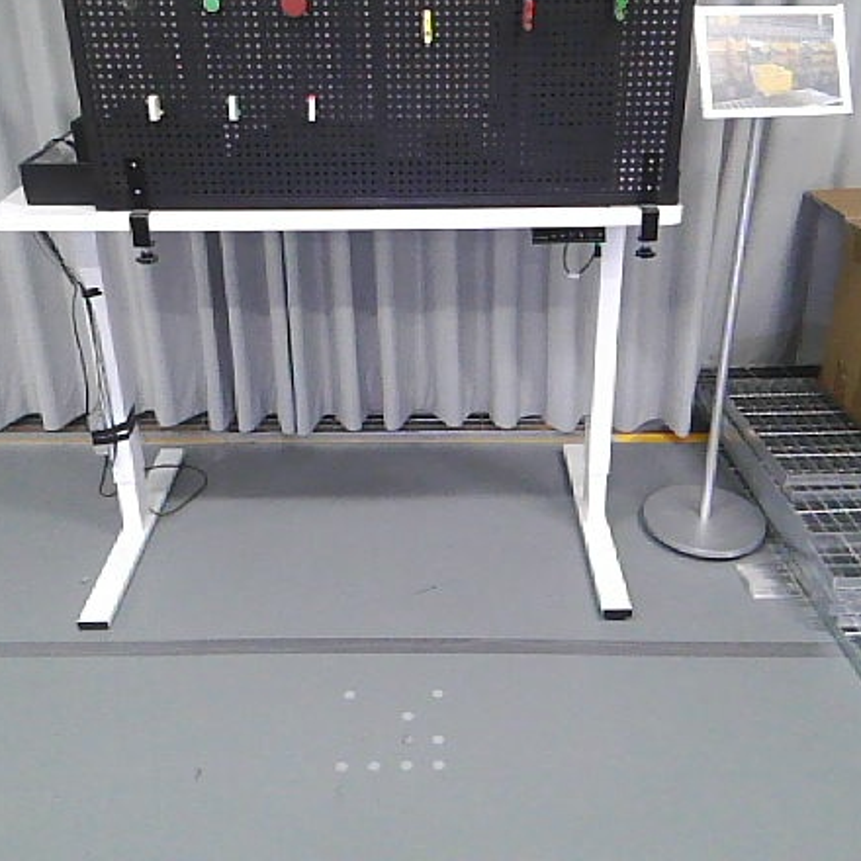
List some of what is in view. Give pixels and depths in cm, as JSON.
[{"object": "black perforated pegboard panel", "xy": [243, 63], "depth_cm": 154.7}, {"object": "black desk cable", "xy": [85, 378], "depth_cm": 265.5}, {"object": "red round push button", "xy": [294, 4], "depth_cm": 149.3}, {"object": "white standing desk", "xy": [135, 466], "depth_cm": 216.3}, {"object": "silver sign stand", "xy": [756, 63], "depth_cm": 179.6}]
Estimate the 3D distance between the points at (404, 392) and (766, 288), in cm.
102.5
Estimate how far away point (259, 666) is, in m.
1.874
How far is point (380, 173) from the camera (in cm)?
160.7
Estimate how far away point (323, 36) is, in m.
1.519
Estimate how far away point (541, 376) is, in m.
2.594
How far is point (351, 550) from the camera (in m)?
2.156
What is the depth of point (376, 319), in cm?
254.6
